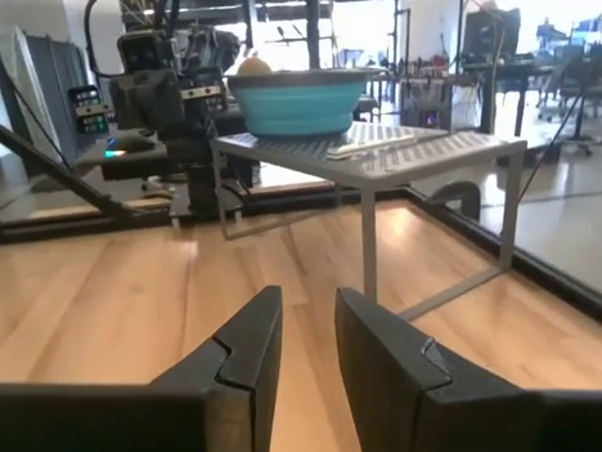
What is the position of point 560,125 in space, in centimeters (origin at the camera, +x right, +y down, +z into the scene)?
(279.3, -108.3, 464.0)

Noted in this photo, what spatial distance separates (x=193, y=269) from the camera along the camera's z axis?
0.55 metres

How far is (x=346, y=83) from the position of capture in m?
0.47

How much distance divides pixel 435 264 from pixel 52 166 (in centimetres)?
58.8

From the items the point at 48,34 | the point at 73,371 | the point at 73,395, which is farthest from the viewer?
the point at 48,34

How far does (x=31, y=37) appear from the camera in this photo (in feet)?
15.04

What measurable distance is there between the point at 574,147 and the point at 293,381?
18.048 feet

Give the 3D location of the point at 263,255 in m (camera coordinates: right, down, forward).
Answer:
(-0.053, 0.041, 0.575)

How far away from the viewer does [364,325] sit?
0.08 meters

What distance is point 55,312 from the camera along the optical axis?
0.46 metres

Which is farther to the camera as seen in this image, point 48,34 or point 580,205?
point 48,34

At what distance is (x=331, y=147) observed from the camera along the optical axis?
1.525ft

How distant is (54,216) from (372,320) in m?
0.78

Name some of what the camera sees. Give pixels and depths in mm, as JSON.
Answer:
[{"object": "bowl", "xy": [293, 102], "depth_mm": 475}]

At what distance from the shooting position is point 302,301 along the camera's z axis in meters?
0.46

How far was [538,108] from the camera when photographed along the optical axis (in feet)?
15.68

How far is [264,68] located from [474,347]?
37.1 cm

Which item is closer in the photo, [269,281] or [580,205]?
[269,281]
